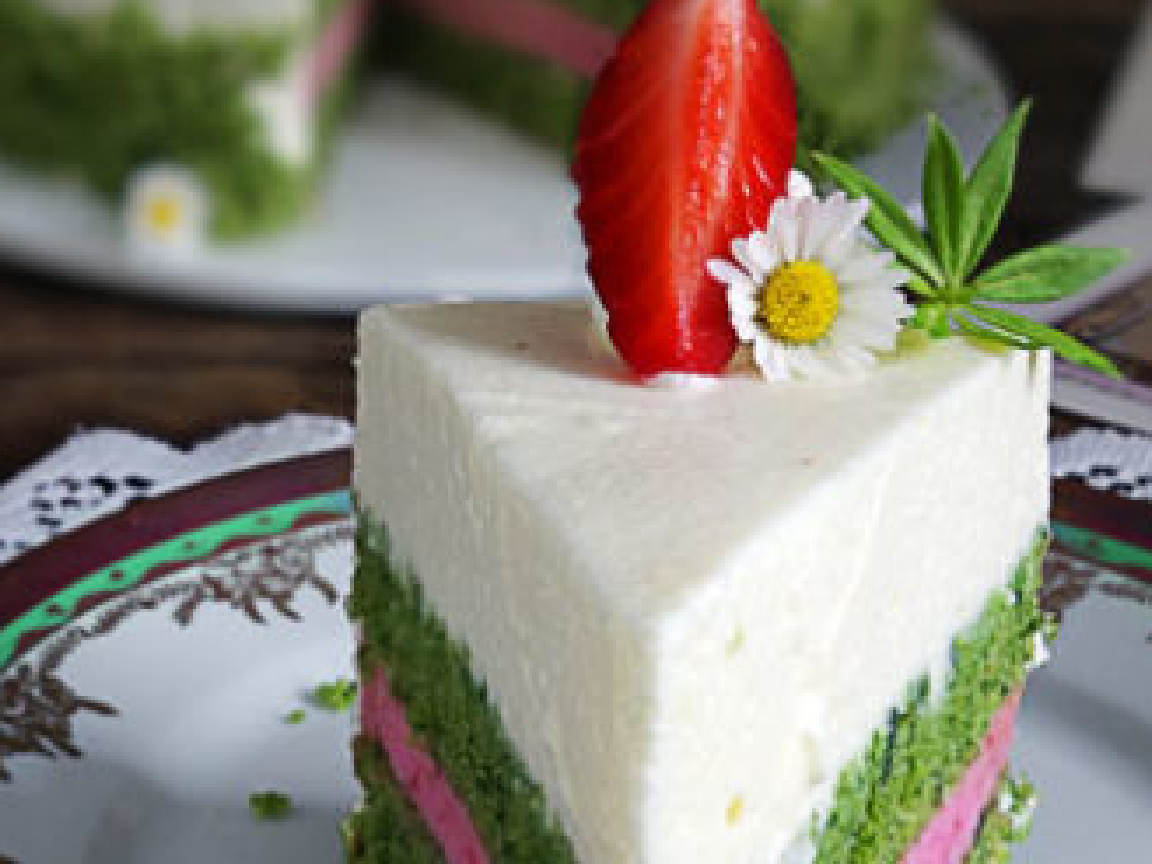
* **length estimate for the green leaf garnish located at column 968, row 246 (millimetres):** 49
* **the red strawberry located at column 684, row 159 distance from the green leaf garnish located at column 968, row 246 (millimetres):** 43
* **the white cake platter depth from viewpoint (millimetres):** 979
